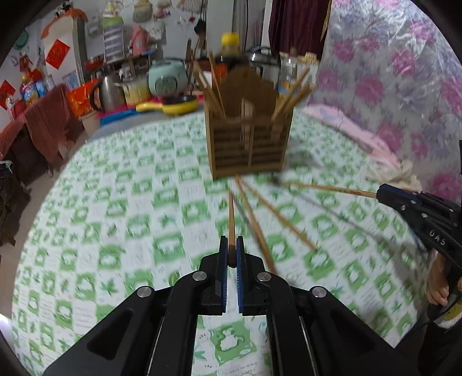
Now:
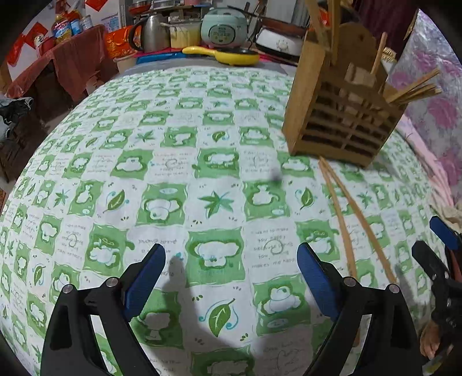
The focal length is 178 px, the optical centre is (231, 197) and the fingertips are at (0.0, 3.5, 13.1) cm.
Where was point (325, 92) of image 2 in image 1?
[220, 134]
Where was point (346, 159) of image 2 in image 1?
[259, 169]
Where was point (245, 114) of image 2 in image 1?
[182, 160]
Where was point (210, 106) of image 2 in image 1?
[159, 159]
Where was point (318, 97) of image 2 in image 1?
[215, 140]
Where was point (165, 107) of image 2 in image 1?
[130, 167]
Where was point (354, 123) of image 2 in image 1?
[250, 146]
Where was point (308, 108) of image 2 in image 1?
[211, 149]
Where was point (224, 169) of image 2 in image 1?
[170, 201]
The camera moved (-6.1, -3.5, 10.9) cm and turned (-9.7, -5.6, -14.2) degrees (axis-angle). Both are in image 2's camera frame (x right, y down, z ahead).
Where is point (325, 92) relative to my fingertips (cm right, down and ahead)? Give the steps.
In image 1: (220, 134)
Lens distortion: too large to triangulate
Depth by eye ≈ 13.7 cm
Right of the camera ≈ 9.4 cm
Down from the camera ≈ -10.5 cm
Offset = (right, down, depth) - fingertips = (9.4, -10.5, 13.7) - (0.0, 3.5, 13.1) = (9.4, -14.0, 0.6) cm
Is that point where the fingertips would close? no
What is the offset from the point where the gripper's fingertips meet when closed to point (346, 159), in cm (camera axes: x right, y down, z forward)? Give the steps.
In image 1: (259, 169)
Lens distortion: too large to triangulate
Depth by eye ≈ 20.6 cm
Right of the camera ≈ 15.9 cm
Down from the camera ≈ -5.3 cm
Offset = (right, down, depth) - fingertips = (15.9, -5.3, 20.6) - (0.0, 3.5, 13.1) = (15.9, -8.8, 7.5) cm
Is that point where the fingertips would close? no
